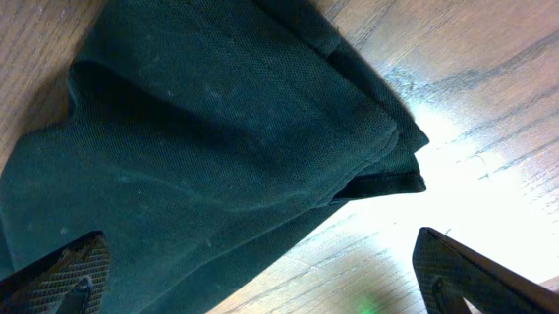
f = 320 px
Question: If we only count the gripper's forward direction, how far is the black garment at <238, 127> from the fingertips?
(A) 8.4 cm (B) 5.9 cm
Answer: B

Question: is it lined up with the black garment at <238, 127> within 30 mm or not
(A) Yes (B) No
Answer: A

